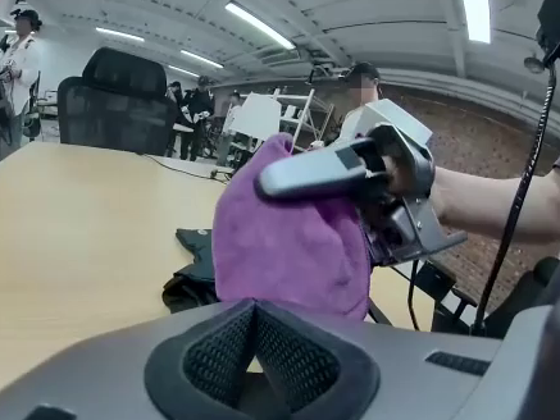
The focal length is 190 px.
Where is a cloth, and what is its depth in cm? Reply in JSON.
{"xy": [301, 252], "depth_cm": 11.9}
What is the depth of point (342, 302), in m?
0.111
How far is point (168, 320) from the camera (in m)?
0.078
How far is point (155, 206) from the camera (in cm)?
39.6
